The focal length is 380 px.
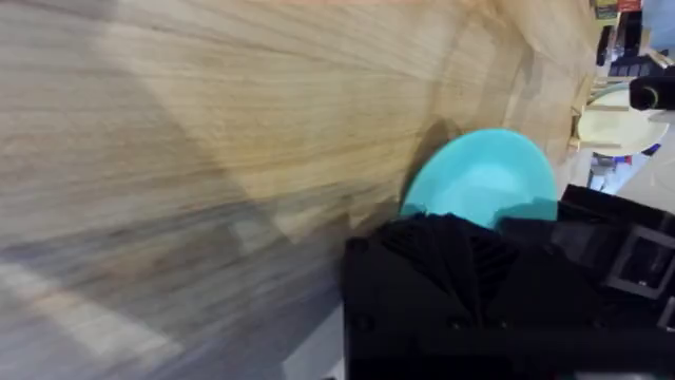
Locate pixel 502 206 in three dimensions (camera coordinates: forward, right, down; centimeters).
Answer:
(20.9, 9.2, 0.7)

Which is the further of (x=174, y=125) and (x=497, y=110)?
(x=497, y=110)

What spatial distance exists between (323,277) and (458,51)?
0.507 ft

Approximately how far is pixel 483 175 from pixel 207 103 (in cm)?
15.4

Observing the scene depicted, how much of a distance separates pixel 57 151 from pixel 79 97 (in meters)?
0.01

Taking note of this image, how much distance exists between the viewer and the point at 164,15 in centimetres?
8.9

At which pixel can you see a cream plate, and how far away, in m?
(621,126), 0.597 m

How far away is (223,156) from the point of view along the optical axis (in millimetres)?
109

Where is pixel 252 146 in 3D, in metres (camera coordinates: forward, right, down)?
(0.117, -0.025, -0.015)

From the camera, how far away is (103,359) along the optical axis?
93 mm

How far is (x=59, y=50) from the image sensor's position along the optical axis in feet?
0.25

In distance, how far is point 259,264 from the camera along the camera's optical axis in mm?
128

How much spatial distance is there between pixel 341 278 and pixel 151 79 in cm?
11.2

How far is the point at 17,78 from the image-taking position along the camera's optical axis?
71mm

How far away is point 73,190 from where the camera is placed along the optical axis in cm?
8.1

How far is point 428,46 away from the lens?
0.19 m

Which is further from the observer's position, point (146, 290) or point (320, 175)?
point (320, 175)

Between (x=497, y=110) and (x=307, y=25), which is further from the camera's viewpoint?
(x=497, y=110)
